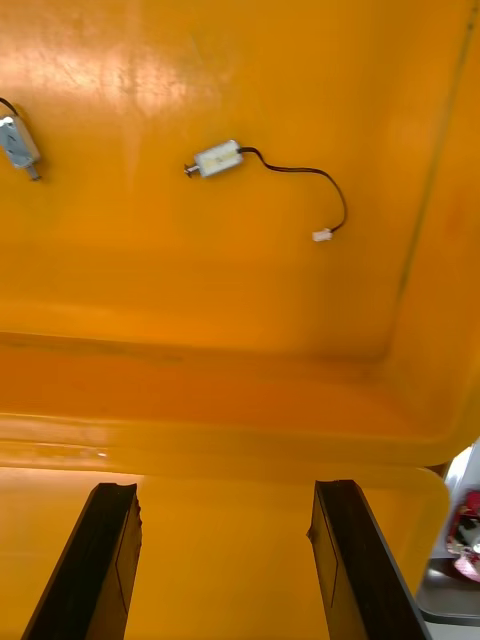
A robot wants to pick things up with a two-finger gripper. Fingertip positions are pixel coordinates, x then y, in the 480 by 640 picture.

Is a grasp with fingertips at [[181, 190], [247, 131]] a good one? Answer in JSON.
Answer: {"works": true}

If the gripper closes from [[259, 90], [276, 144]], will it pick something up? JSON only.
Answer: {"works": false, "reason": "misses"}

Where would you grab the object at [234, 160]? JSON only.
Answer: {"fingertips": [[198, 128], [226, 194]]}

